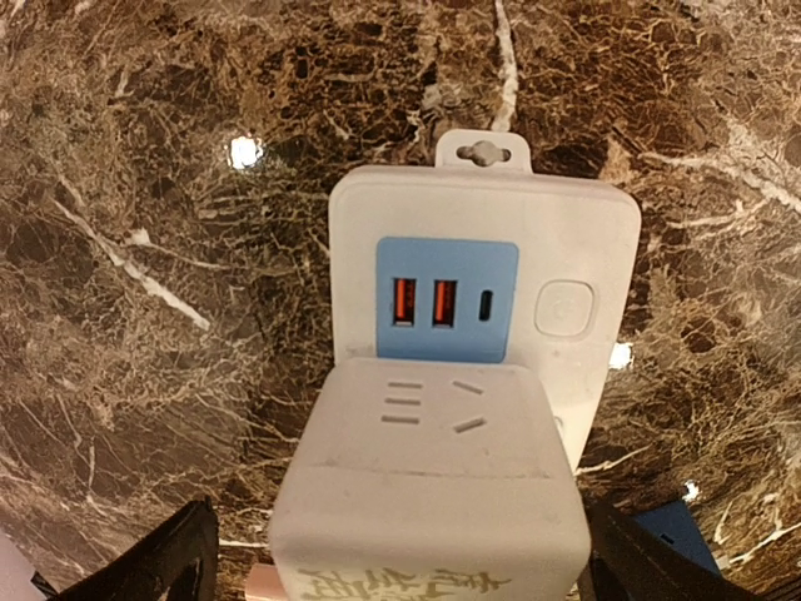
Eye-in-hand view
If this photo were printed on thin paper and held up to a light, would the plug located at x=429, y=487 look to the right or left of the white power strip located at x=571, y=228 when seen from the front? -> Left.
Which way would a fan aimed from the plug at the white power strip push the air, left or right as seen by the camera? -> Right.
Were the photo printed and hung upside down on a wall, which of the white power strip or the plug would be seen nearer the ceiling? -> The plug.
